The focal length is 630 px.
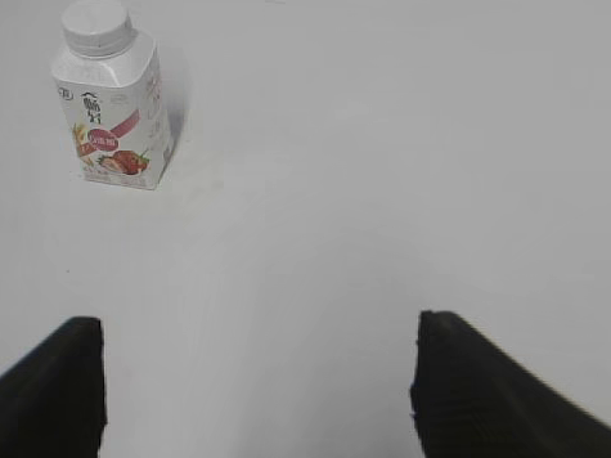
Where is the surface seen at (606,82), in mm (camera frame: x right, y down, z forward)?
(236, -115, 517)

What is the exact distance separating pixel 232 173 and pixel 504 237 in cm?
19.3

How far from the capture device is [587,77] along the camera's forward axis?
0.520 meters

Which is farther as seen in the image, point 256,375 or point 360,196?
point 360,196

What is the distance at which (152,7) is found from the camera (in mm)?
571

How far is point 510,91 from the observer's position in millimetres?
510

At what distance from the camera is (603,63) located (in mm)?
530

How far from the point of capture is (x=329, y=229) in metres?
0.431

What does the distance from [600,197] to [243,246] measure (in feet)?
0.809

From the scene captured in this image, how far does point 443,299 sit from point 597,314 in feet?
0.299

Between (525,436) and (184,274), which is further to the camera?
(184,274)

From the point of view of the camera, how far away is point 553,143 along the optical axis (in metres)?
0.479

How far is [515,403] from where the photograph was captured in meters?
0.087

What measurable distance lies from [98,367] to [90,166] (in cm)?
34.3

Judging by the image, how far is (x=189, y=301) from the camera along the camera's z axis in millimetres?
396

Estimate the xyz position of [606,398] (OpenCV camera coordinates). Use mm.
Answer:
(168, 95, 366)

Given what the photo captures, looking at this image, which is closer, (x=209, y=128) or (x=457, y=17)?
(x=209, y=128)
